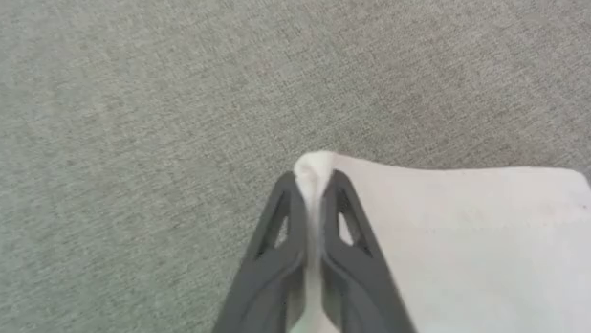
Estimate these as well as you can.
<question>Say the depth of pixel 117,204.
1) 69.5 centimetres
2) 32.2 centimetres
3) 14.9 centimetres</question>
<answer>3</answer>
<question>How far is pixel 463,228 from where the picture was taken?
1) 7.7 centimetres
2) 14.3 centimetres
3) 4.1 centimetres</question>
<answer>2</answer>
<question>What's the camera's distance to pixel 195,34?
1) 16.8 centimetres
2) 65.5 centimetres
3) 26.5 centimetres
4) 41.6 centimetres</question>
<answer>1</answer>
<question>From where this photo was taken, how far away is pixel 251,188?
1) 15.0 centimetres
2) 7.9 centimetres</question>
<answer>1</answer>
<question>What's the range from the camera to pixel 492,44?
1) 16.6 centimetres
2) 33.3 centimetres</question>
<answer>1</answer>
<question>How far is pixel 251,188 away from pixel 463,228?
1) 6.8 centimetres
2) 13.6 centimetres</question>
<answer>1</answer>
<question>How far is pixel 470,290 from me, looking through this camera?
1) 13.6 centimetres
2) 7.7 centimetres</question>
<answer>1</answer>
